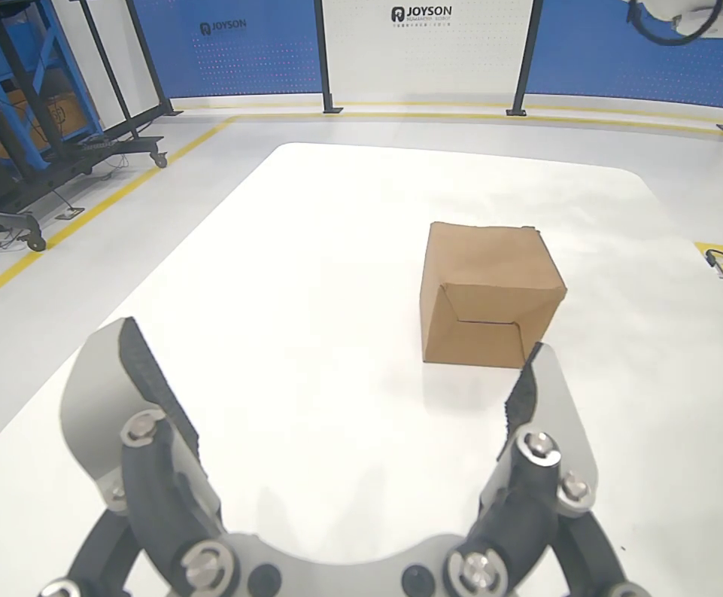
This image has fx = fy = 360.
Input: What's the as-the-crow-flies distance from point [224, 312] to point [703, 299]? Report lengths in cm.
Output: 46.9
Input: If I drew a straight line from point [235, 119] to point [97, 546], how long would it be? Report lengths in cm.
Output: 351.5
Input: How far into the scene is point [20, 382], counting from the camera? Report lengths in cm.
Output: 100.9
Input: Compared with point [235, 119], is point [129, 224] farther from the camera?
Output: No
